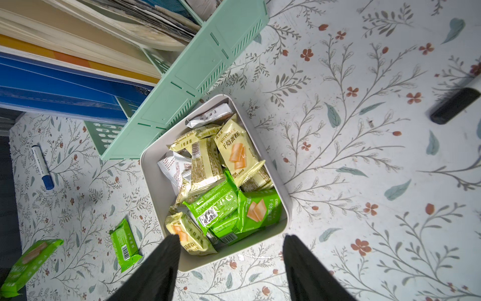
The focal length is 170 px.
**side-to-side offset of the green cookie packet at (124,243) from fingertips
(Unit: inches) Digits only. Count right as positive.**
-8.7

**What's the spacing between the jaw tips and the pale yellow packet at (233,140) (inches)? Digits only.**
5.8

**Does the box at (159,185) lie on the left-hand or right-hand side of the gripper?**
left

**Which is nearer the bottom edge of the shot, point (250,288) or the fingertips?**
point (250,288)

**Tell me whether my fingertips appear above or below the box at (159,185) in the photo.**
below

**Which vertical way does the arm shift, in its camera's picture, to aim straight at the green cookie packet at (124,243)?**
down

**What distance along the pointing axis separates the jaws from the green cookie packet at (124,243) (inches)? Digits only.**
6.2

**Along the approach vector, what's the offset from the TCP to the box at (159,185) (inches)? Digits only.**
6.8

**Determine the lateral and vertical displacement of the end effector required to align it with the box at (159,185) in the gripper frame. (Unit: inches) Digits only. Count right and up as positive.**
[-5.1, -3.9]

